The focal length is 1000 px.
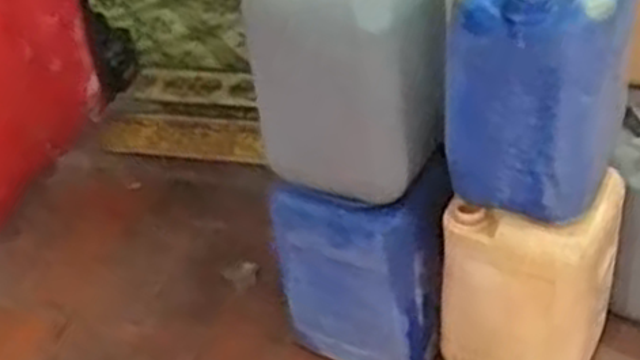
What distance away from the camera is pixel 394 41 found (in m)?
1.49

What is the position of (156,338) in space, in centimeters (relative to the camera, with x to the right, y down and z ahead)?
(-30.6, 30.0, 190.8)

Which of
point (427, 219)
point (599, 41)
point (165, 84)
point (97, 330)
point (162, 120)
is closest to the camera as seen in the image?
point (599, 41)

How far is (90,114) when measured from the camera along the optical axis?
96.54 inches

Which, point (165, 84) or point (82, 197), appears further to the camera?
point (165, 84)

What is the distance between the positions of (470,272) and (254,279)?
1.716ft

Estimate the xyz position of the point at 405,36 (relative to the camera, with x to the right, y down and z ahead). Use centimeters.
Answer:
(13.0, -21.9, 151.4)

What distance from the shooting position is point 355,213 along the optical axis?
1687mm

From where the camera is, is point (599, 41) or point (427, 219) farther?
point (427, 219)

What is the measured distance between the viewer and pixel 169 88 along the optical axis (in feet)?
9.00

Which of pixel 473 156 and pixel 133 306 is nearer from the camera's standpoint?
pixel 473 156

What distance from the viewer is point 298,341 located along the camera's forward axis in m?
1.93

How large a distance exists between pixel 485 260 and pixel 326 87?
400 mm

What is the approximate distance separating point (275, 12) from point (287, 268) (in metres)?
0.49

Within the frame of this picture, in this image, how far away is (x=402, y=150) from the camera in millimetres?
1590

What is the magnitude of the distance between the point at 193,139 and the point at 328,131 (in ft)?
2.84

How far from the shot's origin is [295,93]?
155.2cm

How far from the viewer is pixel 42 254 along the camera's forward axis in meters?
2.15

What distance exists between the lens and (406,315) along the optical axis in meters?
1.73

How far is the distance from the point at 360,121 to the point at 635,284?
65.6 centimetres

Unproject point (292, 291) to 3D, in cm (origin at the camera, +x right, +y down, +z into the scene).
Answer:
(-4.8, 19.8, 178.9)

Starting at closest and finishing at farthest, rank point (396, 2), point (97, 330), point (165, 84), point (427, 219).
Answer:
point (396, 2) → point (427, 219) → point (97, 330) → point (165, 84)

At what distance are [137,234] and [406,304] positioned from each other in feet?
2.27
